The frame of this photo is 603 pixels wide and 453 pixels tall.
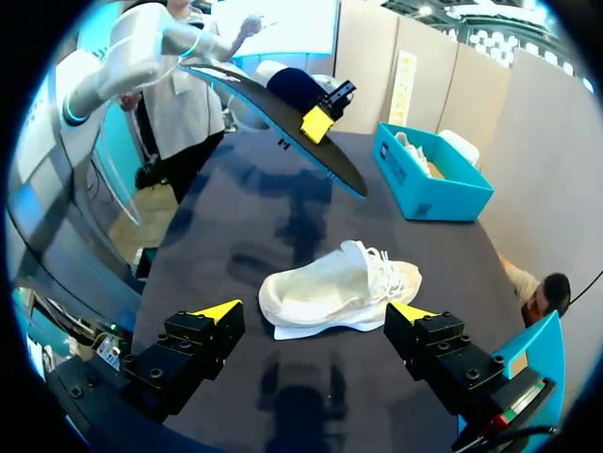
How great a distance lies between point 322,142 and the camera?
0.19m

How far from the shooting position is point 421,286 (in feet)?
1.21

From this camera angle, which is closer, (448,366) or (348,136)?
(448,366)

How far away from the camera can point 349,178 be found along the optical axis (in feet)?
0.59

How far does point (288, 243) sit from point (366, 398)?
34.5 cm

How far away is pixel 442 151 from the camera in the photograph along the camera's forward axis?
0.64 m

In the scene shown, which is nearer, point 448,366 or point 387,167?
point 448,366

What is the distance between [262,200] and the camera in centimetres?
51.0

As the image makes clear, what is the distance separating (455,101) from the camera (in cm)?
152.7

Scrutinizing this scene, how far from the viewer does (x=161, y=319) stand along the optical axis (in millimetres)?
279

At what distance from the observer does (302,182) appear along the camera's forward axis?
568mm

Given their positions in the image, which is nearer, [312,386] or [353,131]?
[312,386]

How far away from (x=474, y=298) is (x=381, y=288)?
30.8 centimetres

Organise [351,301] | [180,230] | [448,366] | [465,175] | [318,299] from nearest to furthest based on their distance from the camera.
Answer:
[448,366]
[351,301]
[318,299]
[180,230]
[465,175]

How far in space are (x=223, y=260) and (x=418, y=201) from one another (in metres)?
0.48

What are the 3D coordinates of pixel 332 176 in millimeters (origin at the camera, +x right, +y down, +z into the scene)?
(14, -46, 159)

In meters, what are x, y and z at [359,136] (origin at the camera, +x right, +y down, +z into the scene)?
(0.210, -0.450, 0.841)

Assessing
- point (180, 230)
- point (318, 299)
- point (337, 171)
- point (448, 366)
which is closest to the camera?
point (448, 366)

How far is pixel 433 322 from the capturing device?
0.241 ft

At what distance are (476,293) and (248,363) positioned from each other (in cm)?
52.0

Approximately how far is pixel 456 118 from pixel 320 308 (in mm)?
2623

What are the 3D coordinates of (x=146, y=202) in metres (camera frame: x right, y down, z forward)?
(-1.843, -0.326, 1.577)

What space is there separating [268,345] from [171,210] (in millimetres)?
1819
